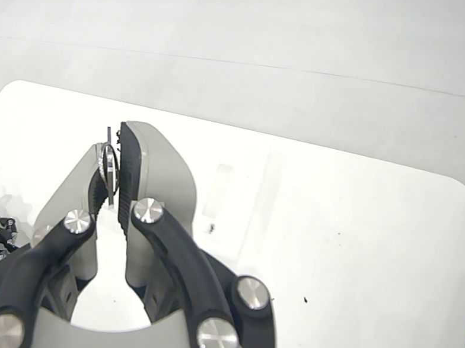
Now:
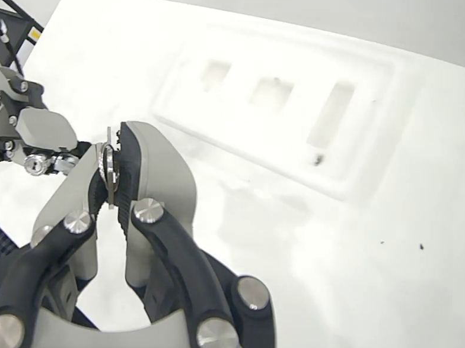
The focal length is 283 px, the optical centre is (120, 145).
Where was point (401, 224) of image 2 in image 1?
[284, 279]
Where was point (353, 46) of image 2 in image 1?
[231, 134]
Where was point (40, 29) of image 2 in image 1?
out of view
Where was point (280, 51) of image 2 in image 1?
[178, 138]
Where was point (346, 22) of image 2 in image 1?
[252, 107]
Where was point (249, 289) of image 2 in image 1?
on the gripper
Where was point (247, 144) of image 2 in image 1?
hidden
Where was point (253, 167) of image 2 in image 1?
hidden
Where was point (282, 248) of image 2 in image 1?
hidden
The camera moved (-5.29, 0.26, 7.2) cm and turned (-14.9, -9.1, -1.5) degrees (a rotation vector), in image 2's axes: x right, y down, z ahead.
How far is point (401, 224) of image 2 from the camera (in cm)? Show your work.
Same point in image 1: (284, 279)
Lens distortion: too large to triangulate
Depth by eye ≈ 33.0 cm
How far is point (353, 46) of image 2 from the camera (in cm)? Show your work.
Same point in image 1: (231, 134)
Lens distortion: too large to triangulate
Depth by eye ≈ 38.0 cm
